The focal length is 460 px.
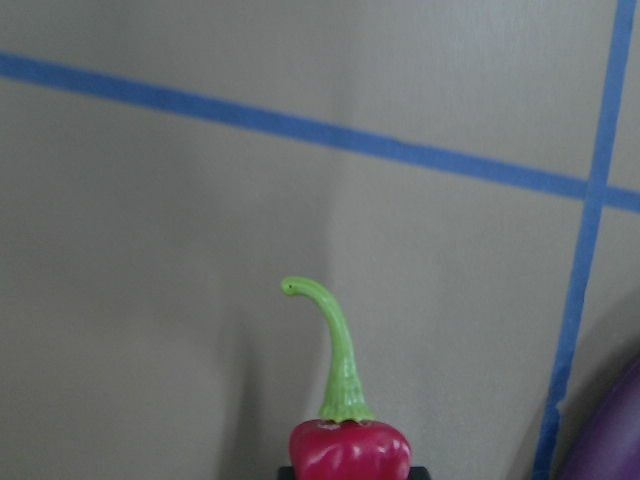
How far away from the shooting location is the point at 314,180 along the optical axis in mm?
208

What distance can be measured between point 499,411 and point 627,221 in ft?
0.369

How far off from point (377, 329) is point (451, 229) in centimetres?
5.8

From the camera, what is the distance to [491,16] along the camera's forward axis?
214 millimetres

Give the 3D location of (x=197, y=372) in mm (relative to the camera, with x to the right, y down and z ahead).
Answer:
(-54, 58, 206)

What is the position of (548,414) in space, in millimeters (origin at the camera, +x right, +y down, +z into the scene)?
(112, 85, 227)

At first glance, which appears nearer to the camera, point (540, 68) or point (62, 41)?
point (62, 41)

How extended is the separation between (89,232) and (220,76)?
8.7 centimetres

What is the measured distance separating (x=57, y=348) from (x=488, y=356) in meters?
0.195

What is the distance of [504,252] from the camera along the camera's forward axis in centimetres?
22.0

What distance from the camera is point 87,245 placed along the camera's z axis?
0.198 m

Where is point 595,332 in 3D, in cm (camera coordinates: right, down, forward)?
(13.6, 4.5, 22.8)

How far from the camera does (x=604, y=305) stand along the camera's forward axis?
8.97 inches

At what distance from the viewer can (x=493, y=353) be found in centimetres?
22.2

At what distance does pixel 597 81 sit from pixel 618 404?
15.1 centimetres

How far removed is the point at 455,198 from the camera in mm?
216

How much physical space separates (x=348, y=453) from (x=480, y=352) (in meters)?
0.111

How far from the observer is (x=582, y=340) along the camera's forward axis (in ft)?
0.746

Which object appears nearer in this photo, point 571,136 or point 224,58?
point 224,58

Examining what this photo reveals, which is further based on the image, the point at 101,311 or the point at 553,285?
the point at 553,285

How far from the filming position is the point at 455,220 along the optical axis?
217 mm
